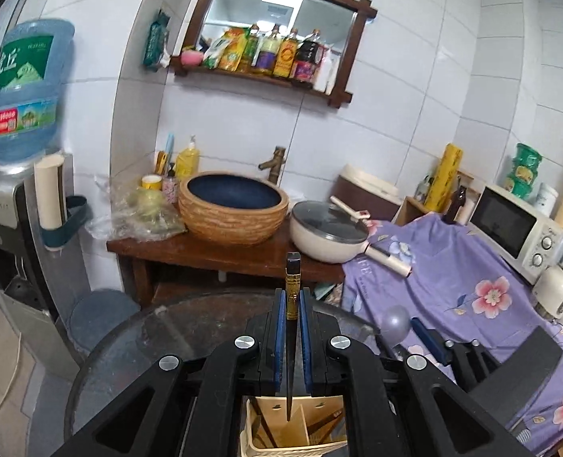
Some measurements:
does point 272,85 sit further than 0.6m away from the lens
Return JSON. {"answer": true}
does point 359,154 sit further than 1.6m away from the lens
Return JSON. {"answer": false}
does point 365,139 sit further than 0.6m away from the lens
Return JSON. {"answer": true}
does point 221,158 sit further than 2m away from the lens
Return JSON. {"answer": false}
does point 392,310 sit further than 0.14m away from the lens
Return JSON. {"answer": true}
